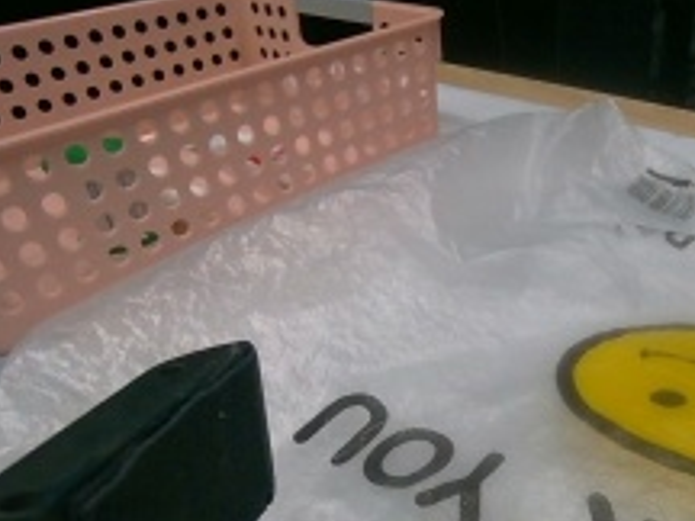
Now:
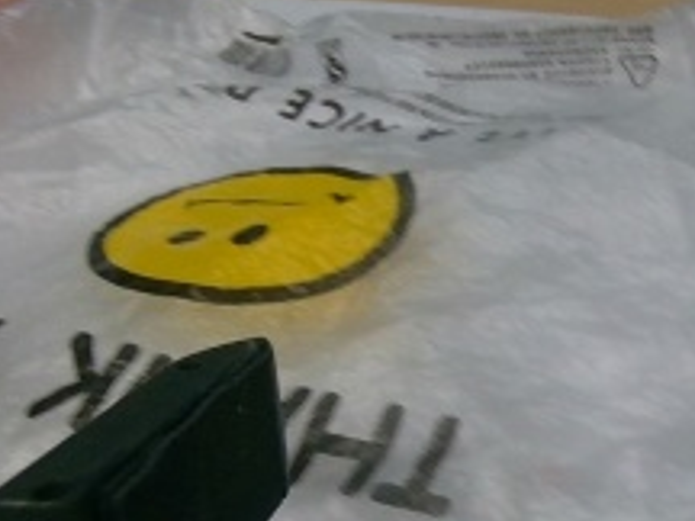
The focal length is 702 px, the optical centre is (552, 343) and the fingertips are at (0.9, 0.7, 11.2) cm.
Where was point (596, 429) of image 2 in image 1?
out of view
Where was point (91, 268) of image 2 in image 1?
[573, 412]
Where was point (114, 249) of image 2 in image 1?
[592, 394]
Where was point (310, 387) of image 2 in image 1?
out of view
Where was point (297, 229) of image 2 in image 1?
out of view
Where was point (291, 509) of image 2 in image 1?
out of view
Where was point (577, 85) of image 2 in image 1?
out of view
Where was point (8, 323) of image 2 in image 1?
[506, 459]
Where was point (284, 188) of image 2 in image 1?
out of view
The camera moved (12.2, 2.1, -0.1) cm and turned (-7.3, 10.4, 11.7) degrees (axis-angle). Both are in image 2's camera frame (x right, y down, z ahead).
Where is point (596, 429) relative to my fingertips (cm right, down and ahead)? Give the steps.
Match in image 1: out of view, so can't triangulate
Depth by eye ≈ 17.7 cm
Right of the camera = (x - centre x) * depth / focal length = (596 - 552) * 17.7 / 702 = 1.1 cm
Down from the camera = (y - centre y) * depth / focal length = (429 - 343) * 17.7 / 702 = 2.2 cm
From the fingertips = (right, down, depth) - fingertips = (1.1, 2.2, 17.7) - (0.9, 0.7, 11.2) = (0.2, 1.5, 6.5) cm
Between the fingers? no
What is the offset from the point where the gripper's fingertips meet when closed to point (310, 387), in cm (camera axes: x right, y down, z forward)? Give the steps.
Match in image 1: out of view, so can't triangulate
Depth by eye ≈ 19.1 cm
Right of the camera = (x - centre x) * depth / focal length = (310 - 552) * 19.1 / 702 = -6.6 cm
Down from the camera = (y - centre y) * depth / focal length = (387 - 343) * 19.1 / 702 = 1.2 cm
From the fingertips = (right, down, depth) - fingertips = (-6.6, 1.2, 19.1) - (0.9, 0.7, 11.2) = (-7.5, 0.5, 7.9) cm
Between the fingers? no
